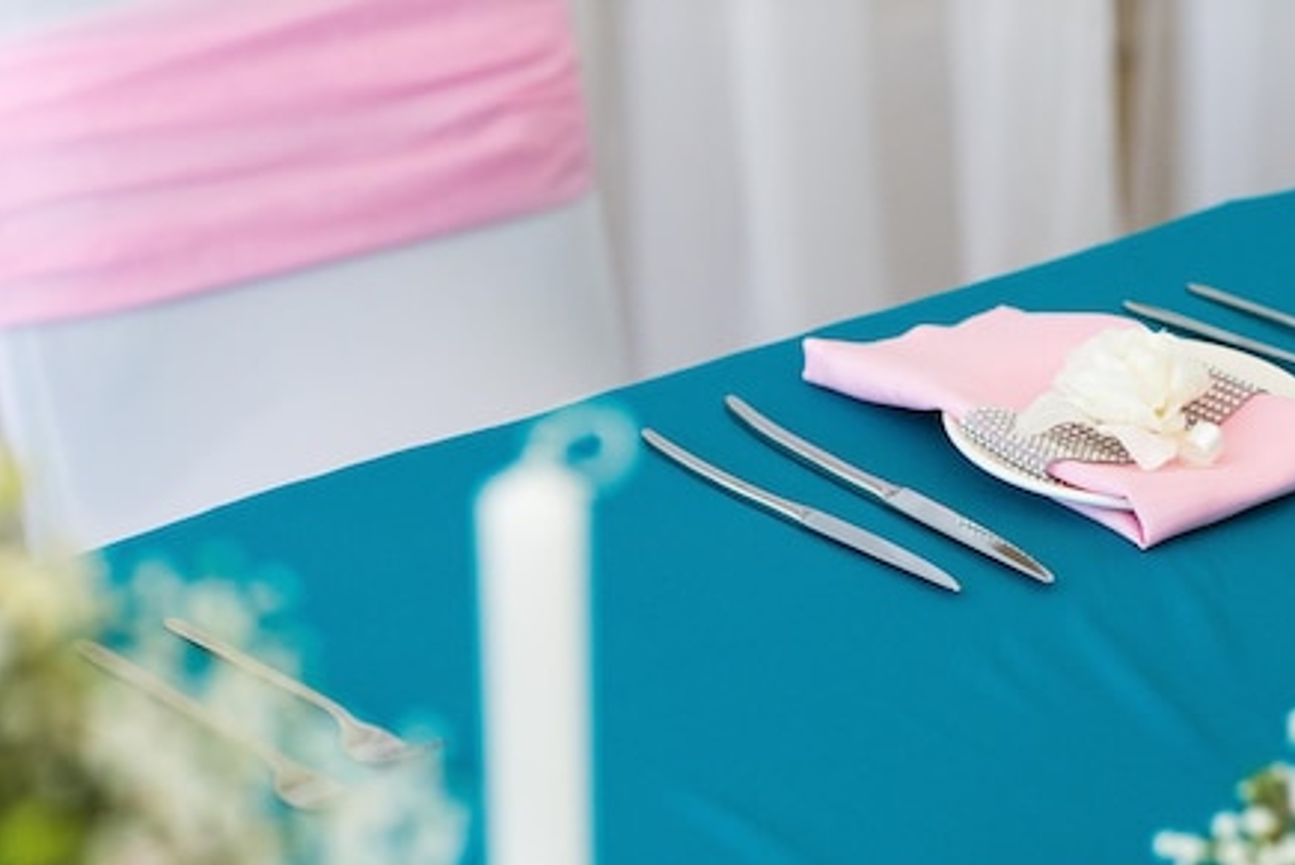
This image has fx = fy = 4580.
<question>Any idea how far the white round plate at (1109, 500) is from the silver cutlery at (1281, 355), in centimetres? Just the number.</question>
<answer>20.2</answer>
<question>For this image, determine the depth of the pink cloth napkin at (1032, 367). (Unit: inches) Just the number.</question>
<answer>92.3</answer>
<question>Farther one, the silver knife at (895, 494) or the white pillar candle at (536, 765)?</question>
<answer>silver knife</answer>
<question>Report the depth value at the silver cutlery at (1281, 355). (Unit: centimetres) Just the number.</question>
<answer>236.5</answer>
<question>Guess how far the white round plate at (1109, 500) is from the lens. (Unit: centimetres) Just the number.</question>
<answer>220.8</answer>
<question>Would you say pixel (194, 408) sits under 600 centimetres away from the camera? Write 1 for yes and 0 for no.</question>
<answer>1</answer>
